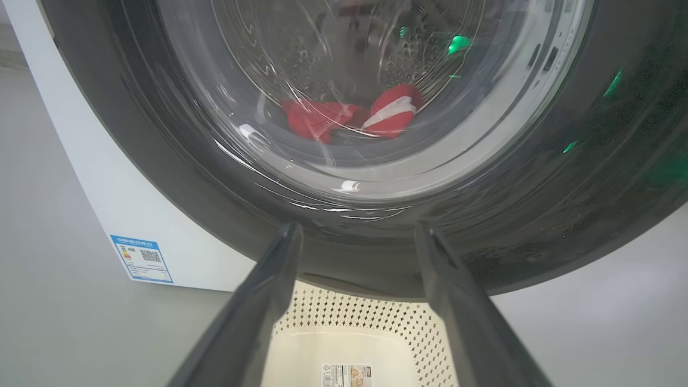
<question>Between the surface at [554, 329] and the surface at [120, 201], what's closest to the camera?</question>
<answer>The surface at [120, 201]</answer>
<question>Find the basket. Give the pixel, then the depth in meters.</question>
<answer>[359, 344], 0.495 metres</answer>
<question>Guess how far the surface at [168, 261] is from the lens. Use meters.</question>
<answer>0.455 metres</answer>
